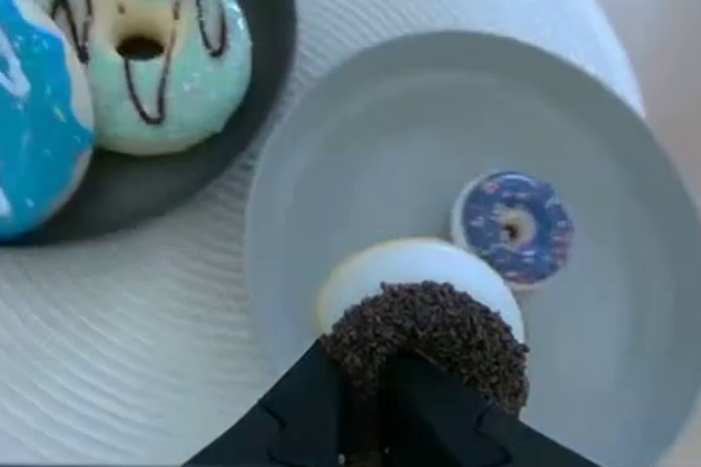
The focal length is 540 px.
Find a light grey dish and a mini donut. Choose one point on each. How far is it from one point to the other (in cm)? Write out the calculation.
Light grey dish: at (449, 107), depth ≈ 23.7 cm
Mini donut: at (512, 225), depth ≈ 20.8 cm
Offset across the image ≈ 5.7 cm
Depth offset = 23.7 - 20.8 = 2.9 cm
Straight-line distance = sqrt(offset across the image^2 + depth offset^2) = sqrt(5.7^2 + 2.9^2) = 6.4 cm
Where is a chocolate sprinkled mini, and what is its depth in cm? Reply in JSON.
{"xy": [427, 318], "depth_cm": 9.1}
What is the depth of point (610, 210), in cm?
23.8
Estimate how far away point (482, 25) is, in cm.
25.8
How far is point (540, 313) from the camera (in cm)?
21.9
